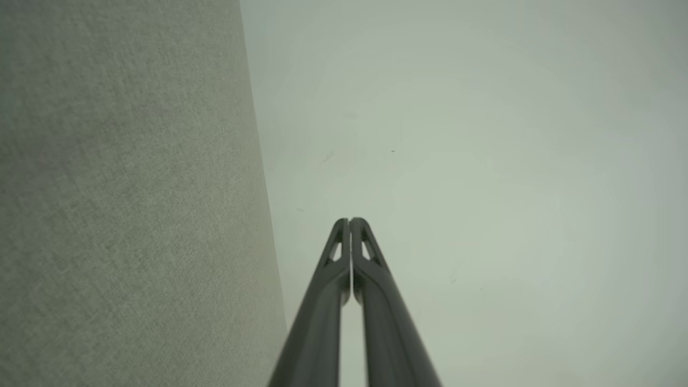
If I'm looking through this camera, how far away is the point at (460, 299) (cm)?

Around 91.2cm

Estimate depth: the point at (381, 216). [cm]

Around 76.1cm

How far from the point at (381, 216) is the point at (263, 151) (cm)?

Around 37.0cm

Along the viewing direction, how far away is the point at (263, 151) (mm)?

Around 642mm

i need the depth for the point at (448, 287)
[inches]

Around 34.8in

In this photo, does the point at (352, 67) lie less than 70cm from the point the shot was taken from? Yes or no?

Yes

